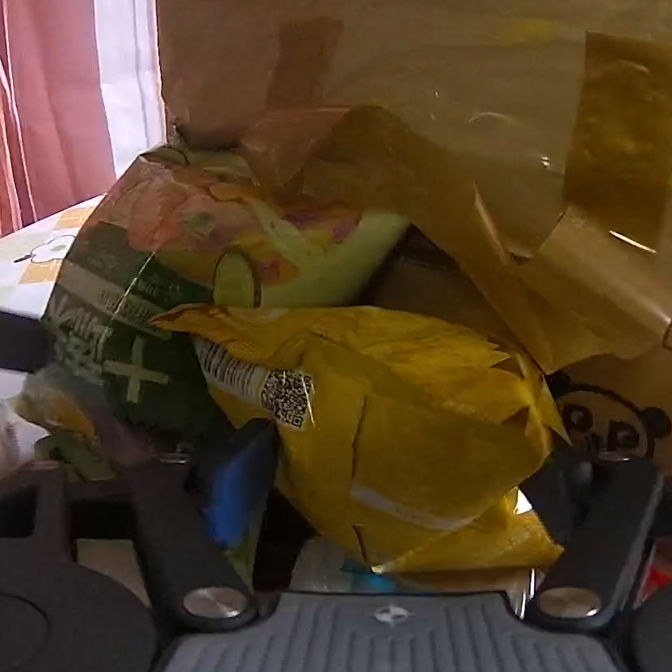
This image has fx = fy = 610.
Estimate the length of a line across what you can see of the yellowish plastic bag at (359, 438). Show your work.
Real size ~ 5.8 cm
Endpoints: (359, 307), (359, 560)
Apparent size = 560 - 307 = 253 px
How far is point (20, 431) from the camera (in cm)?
26.0
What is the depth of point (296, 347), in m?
0.133
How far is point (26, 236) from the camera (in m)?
0.486
